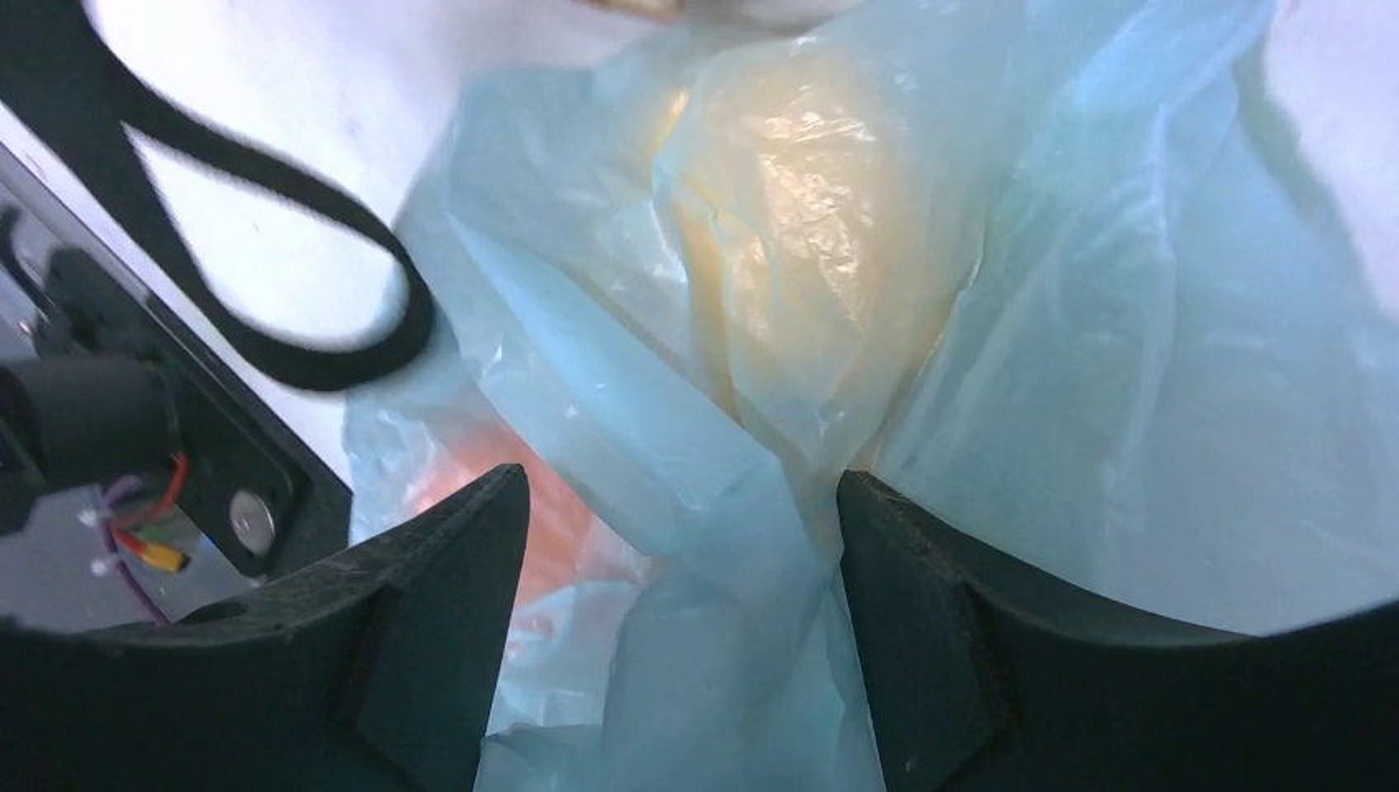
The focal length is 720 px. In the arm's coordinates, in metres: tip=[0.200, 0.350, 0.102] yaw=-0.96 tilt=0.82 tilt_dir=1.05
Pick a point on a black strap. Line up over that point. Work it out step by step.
Black strap: pixel (75, 94)
Spot straight below the gripper: (750, 441)
Gap right in the picture ≈ -0.377 m
Gap up in the picture ≈ 0.137 m
Picture right, in the arm's axes = (cos(yaw), sin(yaw)) = (cos(-0.96), sin(-0.96)) = (0.574, -0.819)
Picture up, in the arm's axes = (-sin(yaw), cos(yaw)) = (0.819, 0.574)
Move = gap right × picture right + gap up × picture up = -0.377 × (0.574, -0.819) + 0.137 × (0.819, 0.574) = (-0.104, 0.387) m
Goal = tip + move = (0.200, 0.350) + (-0.104, 0.387) = (0.096, 0.737) m
Distance to move = √((-0.104)² + 0.387²) = 0.401 m
Lined up before moving (within 0.02 m)? 0.401 ≥ 0.02, so no
